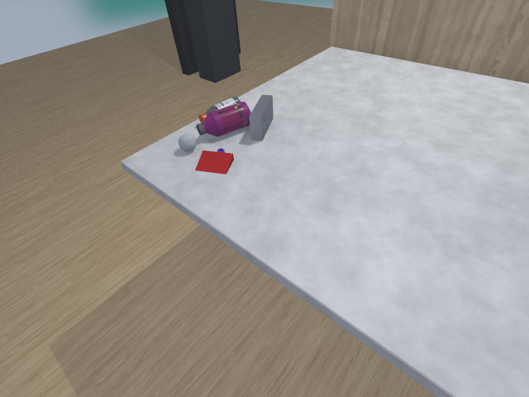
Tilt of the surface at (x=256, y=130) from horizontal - 90 deg
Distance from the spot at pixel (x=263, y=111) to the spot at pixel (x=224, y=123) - 10.7 centimetres
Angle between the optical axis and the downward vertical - 46 deg
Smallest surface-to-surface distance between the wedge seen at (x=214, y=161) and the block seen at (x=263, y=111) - 9.4 centimetres
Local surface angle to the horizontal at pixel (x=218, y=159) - 18 deg
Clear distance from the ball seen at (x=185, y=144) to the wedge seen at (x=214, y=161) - 3.2 centimetres
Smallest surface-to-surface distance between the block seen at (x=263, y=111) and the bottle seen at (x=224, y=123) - 1.1 centimetres
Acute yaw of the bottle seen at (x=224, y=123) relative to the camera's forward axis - 62 deg
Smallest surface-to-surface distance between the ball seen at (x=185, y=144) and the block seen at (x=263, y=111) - 14.3 centimetres
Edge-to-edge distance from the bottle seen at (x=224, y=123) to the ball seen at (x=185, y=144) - 2.1 centimetres
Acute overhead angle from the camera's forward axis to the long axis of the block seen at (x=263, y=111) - 18 deg
